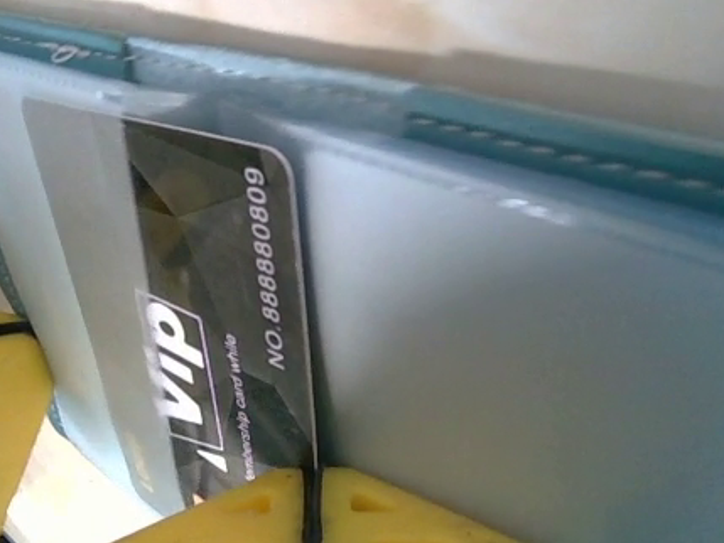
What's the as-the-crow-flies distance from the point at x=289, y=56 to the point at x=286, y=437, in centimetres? Roughly 5.0 cm.
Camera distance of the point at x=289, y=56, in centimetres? 7.6 cm or so.
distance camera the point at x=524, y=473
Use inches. Somewhere near 2.8 in.
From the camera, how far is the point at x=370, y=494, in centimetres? Its depth is about 8.2 cm.
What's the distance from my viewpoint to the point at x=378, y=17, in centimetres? It's 6.7 cm away.
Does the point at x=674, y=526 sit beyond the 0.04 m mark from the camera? yes
